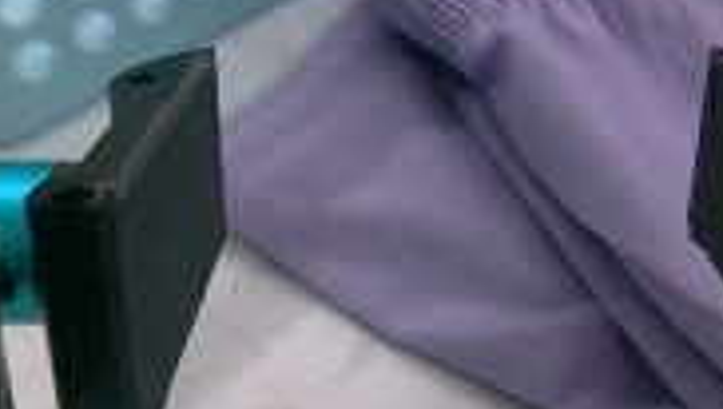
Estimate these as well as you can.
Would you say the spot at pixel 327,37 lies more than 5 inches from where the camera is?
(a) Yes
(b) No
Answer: a
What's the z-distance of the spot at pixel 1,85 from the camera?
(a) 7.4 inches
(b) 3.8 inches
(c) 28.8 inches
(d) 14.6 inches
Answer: a
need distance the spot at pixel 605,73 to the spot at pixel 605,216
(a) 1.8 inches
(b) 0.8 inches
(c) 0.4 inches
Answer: a
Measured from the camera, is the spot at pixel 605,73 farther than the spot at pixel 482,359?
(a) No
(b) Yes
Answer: b
